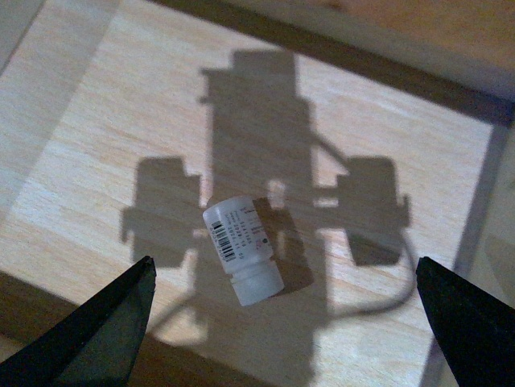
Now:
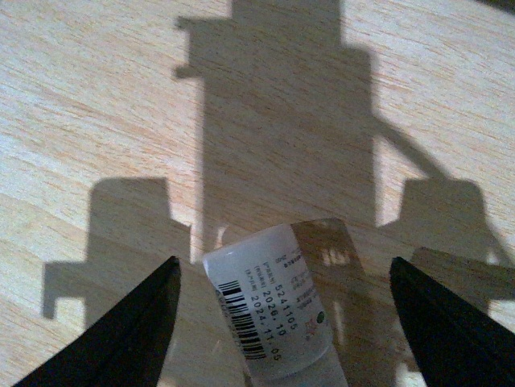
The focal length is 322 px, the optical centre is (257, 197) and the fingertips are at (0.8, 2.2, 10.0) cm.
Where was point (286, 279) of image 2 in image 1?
[246, 219]
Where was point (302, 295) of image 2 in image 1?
[254, 227]
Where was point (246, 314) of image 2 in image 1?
[225, 236]
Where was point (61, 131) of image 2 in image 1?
[118, 150]
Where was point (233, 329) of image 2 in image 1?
[219, 247]
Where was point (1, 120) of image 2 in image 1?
[82, 145]
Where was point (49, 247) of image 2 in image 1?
[111, 217]
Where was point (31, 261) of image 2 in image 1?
[101, 225]
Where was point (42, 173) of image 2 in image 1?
[106, 175]
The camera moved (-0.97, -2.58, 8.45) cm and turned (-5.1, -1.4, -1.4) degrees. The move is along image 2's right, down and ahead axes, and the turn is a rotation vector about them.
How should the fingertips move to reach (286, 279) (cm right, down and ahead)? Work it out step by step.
Match in image 1: (246, 219)
Lens distortion: small
Corrected for the turn = (246, 219) rotated by (5.1, 1.4, 1.4) degrees = (254, 190)
Disparity in y = 190 − 279 = -89 px
Pixels from centre = 190 − 197 = -7 px
Depth = (focal length × move down − pixels from centre × move ahead) / disparity = (322 × (-2.58) − (-7) × 8.45) / (-89) = (-830.76 − (-59.15)) / (-89) = -771.61 / (-89) = 8.7 cm
Right of the camera = (x − centre x) × depth / focal length = (286 − 257) × 8.7 / 322 = 0.8 cm
Down from the camera = (y − centre y) × depth / focal length = (279 − 197) × 8.7 / 322 = 2.2 cm
From the fingertips = (right, down, depth) − fingertips = (0.8, 2.2, 8.7) − (0.8, 2.2, 10.0) = (0.0, 0.0, -1.3) cm
Is that point where the fingertips would close? yes
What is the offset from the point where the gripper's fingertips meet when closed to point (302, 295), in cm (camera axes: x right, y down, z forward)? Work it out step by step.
Match in image 1: (254, 227)
Lens distortion: small
Corrected for the turn = (254, 227) rotated by (5.1, 1.4, 1.4) degrees = (261, 198)
Disparity in y = 198 − 295 = -97 px
Pixels from centre = 198 − 197 = 1 px
Depth = (focal length × move down − pixels from centre × move ahead) / disparity = (322 × (-2.58) − 1 × 8.45) / (-97) = (-830.76 − 8.45) / (-97) = -839.21 / (-97) = 8.7 cm
Right of the camera = (x − centre x) × depth / focal length = (302 − 257) × 8.7 / 322 = 1.2 cm
Down from the camera = (y − centre y) × depth / focal length = (295 − 197) × 8.7 / 322 = 2.6 cm
From the fingertips = (right, down, depth) − fingertips = (1.2, 2.6, 8.7) − (0.8, 2.2, 10.0) = (0.4, 0.4, -1.3) cm
Is that point where the fingertips would close? yes
